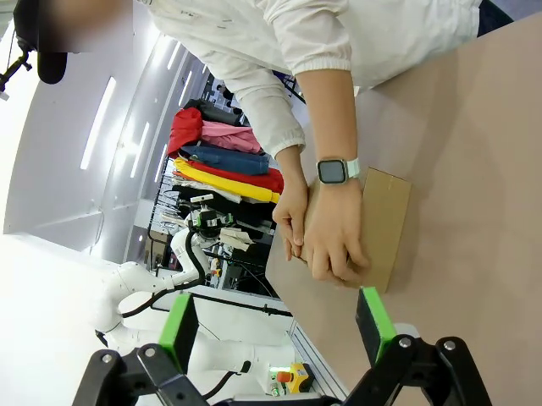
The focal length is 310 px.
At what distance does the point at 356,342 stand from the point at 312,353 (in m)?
0.456

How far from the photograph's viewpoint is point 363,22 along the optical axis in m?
0.470

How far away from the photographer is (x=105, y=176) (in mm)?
3816

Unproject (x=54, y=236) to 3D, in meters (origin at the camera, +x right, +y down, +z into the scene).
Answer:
(-2.268, 0.279, 2.650)

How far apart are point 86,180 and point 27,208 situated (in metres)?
1.257

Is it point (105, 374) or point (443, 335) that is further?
point (443, 335)

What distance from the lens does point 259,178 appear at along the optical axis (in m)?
2.068

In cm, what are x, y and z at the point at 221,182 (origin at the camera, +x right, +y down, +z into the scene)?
(-32.5, -18.0, 198.1)

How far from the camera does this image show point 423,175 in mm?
432

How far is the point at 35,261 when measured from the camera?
5.220 ft

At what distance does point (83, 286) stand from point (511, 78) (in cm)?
212.3

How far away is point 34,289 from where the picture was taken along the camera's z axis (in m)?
1.507

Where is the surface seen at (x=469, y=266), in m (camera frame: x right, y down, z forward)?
(0.233, 0.067, 0.305)

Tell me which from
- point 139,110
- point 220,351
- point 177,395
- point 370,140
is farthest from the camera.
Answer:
point 139,110

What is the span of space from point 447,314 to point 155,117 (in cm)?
597.7

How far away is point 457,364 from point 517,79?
1.204 ft

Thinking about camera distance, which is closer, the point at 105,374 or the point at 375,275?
the point at 105,374

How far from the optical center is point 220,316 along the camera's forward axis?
1.276 metres

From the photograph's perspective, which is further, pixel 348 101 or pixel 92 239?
pixel 92 239

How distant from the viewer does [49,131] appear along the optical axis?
2.093 m

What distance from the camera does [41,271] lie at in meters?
1.580

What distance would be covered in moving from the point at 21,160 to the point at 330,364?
8.139 feet

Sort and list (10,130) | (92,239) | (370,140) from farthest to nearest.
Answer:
(92,239) → (10,130) → (370,140)
